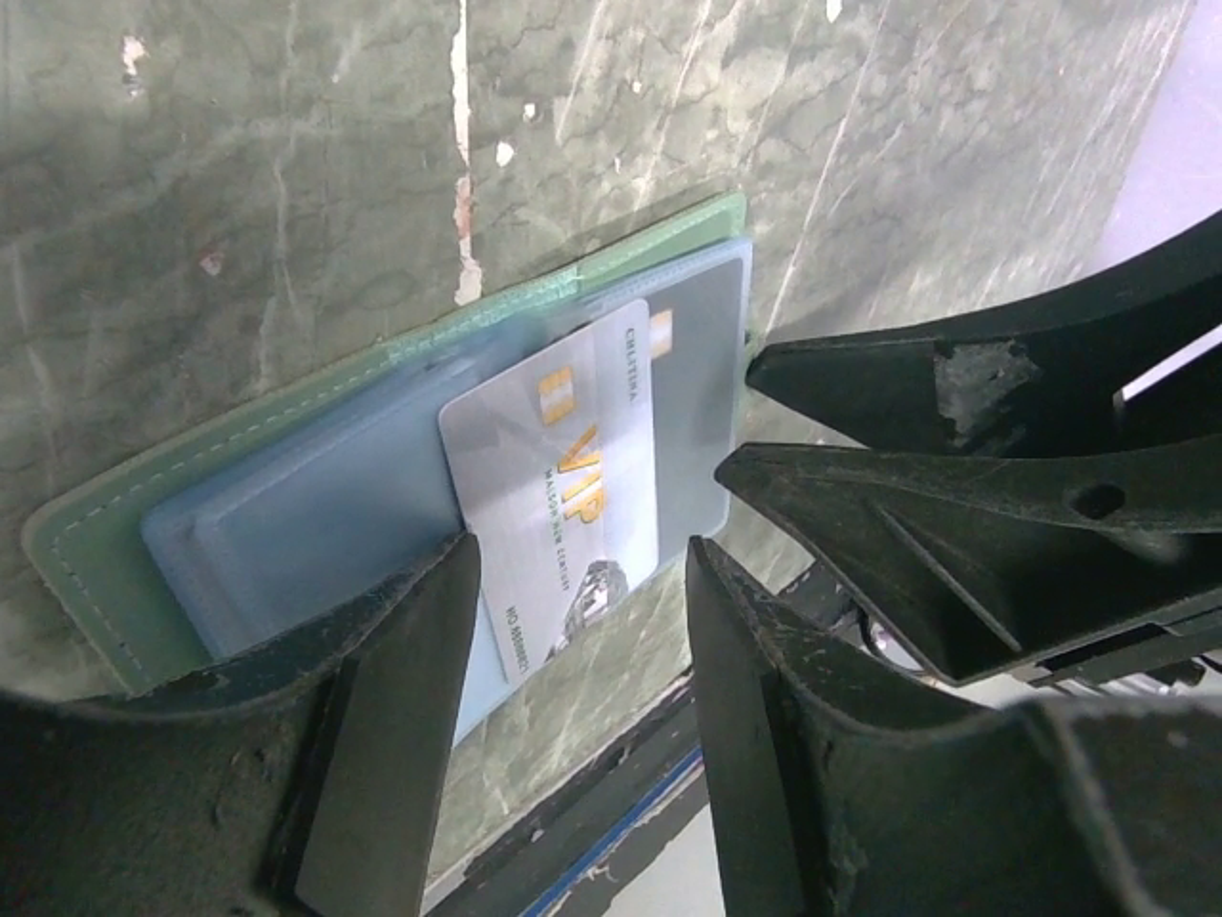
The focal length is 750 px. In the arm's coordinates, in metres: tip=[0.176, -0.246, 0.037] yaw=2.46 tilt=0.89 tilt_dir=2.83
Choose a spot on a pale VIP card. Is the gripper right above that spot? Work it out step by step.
Pale VIP card: at (548, 444)
Going straight down, the gripper lands at: (534, 510)
Offset right in the picture ≈ 0.005 m
Offset up in the picture ≈ 0.014 m
Picture right, in the arm's axes = (cos(yaw), sin(yaw)) = (cos(2.46), sin(2.46)) = (-0.777, 0.630)
Picture up, in the arm's axes = (-sin(yaw), cos(yaw)) = (-0.630, -0.777)
Move = offset right · picture right + offset up · picture up = 0.005 · (-0.777, 0.630) + 0.014 · (-0.630, -0.777) = (-0.013, -0.008) m
Target = tip + move = (0.176, -0.246) + (-0.013, -0.008) = (0.163, -0.254) m
Distance to move = √((-0.013)² + (-0.008)²) = 0.015 m
Lined up (within 0.02 m)? 0.015 < 0.02, so yes
